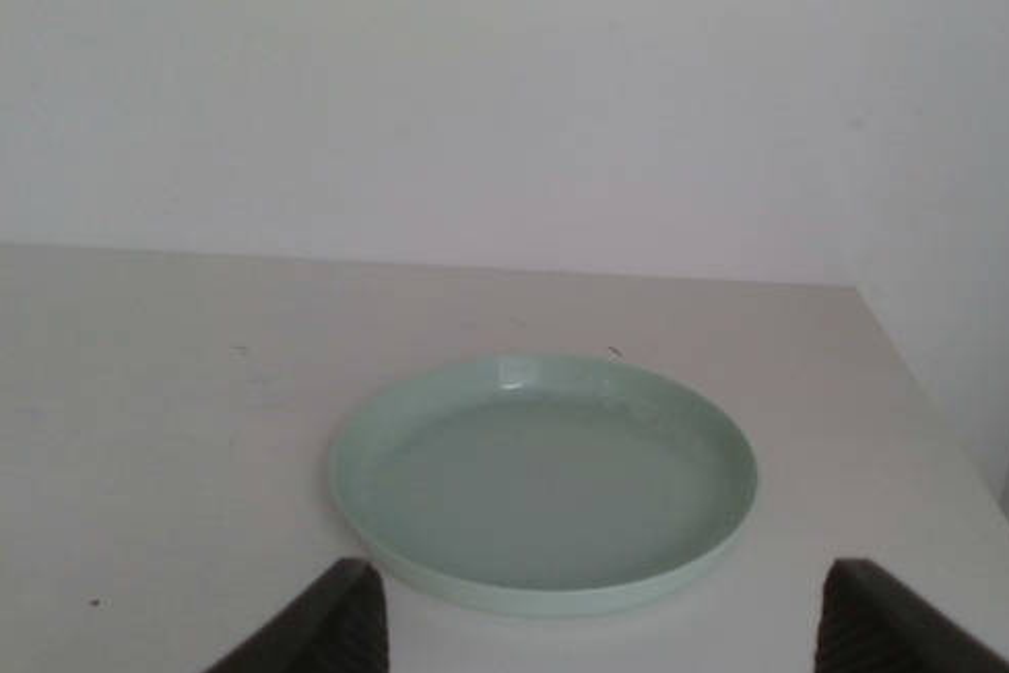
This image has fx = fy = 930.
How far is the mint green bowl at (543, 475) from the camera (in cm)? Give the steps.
Real size ≈ 18.1 cm
Edges: (333, 485), (756, 485)
Size in the image = 756 − 333 = 423 px
Depth = focal length × real size ÷ size in the image = 930 × 18.1 ÷ 423 = 39.8 cm
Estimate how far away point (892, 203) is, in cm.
62.6
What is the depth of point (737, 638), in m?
0.34
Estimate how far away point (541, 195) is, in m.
0.63
